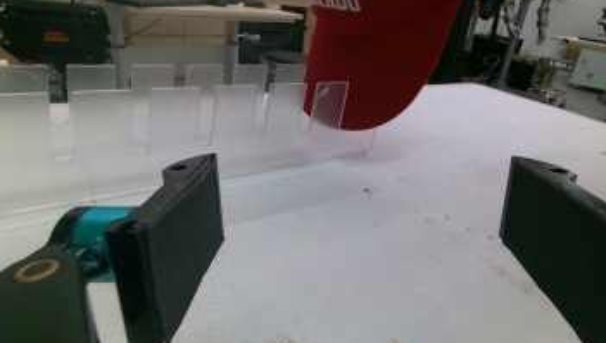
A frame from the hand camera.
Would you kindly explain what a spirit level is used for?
A spirit level is used to check whether a surface is perfectly horizontal or vertical.
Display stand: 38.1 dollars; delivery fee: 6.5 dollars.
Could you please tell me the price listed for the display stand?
38.1 dollars
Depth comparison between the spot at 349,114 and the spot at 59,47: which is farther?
I'd go with the spot at 59,47.
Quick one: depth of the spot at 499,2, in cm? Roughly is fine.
Around 321 cm.
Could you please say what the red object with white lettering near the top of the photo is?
It is a red cap.
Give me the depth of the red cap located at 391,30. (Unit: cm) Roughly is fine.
26 cm.
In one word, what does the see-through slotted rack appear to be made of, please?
Plastic
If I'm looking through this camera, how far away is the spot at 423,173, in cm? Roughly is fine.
I'd estimate 31 cm.
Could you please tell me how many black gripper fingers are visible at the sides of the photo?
There are two black gripper fingers.
